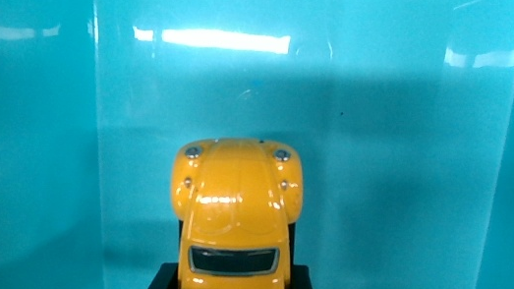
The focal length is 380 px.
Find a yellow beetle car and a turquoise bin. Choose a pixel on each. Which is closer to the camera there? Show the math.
Yellow beetle car: at (236, 186), depth ≈ 13.2 cm
Turquoise bin: at (390, 45), depth ≈ 20.4 cm
Comparison: 13.2 < 20.4
Closer: yellow beetle car
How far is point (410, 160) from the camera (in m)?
0.216
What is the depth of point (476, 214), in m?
0.222
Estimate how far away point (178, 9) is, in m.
0.203
